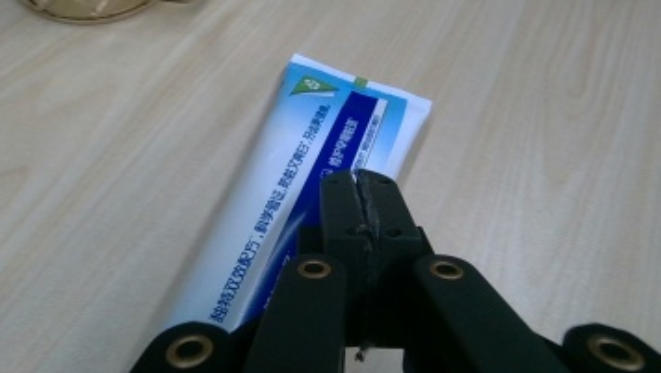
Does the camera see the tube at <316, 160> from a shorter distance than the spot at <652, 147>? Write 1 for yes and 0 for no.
1
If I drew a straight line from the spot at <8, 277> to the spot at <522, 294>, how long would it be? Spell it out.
Sixteen centimetres
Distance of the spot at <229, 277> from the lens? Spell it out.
Thirteen centimetres
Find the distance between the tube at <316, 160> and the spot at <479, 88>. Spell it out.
Nine centimetres
